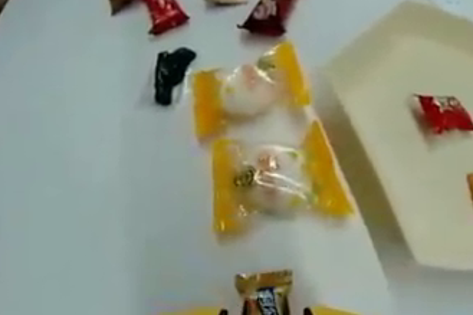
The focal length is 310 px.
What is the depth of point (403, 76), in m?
0.190
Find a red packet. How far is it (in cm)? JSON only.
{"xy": [166, 12], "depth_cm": 22.3}
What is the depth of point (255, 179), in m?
0.150
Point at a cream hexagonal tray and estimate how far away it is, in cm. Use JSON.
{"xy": [421, 49], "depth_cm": 20.3}
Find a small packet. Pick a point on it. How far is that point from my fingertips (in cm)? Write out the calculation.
Where the fingertips would meet: pixel (291, 291), depth ≈ 12.8 cm
Small packet: pixel (268, 179), depth ≈ 14.9 cm
Forward = object depth - fingertip depth = 14.9 - 12.8 = 2.1 cm
Right of the fingertips ≈ -1.0 cm
Down from the fingertips ≈ -5.0 cm
Straight-line distance = sqrt(forward^2 + right^2 + down^2) = sqrt(2.1^2 + (-1.0)^2 + (-5.0)^2) = 5.5 cm
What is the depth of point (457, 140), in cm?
16.9
